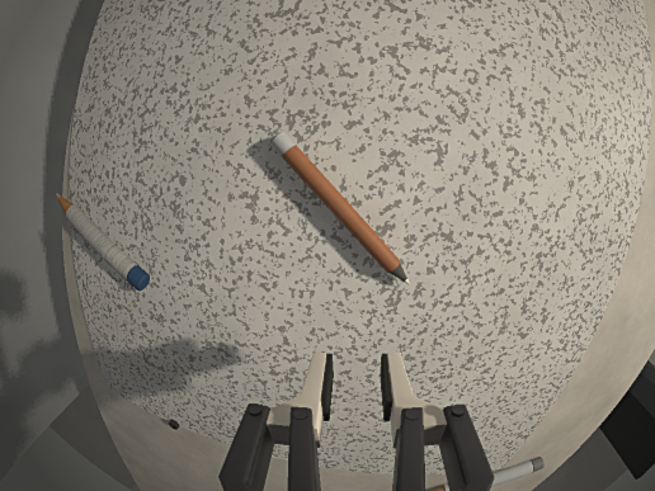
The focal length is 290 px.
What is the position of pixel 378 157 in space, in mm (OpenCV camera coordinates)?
(24, -42, 133)

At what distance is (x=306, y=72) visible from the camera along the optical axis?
12.5cm

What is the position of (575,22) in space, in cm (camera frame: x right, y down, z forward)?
(14.8, -13.9, 8.9)

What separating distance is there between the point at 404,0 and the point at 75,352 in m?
0.829

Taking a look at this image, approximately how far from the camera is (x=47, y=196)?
1.102 ft

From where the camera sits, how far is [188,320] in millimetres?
175

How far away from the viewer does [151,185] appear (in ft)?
0.500

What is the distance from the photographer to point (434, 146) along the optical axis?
0.419 feet

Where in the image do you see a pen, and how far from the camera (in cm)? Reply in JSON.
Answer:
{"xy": [338, 204], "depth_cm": 13.3}

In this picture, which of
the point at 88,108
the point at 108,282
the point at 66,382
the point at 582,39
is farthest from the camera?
the point at 66,382

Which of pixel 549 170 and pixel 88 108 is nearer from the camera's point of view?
pixel 549 170

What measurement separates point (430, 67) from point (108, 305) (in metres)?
0.276

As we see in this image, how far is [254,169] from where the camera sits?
0.466ft

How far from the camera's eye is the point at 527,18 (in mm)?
97

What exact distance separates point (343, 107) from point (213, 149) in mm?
72

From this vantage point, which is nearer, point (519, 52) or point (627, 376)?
point (519, 52)

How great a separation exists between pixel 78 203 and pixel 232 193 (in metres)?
0.147

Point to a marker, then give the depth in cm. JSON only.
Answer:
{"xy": [104, 245], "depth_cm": 15.7}

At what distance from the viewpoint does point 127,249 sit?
6.60 inches
